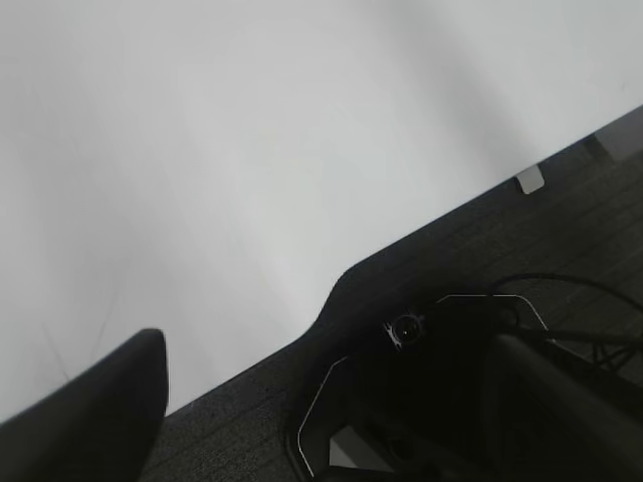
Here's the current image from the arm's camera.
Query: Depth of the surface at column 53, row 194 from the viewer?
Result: 0.319 m
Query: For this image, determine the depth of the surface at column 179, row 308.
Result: 0.310 m
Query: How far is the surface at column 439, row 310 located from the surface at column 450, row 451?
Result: 0.455 m
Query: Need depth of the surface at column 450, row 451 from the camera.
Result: 0.566 m
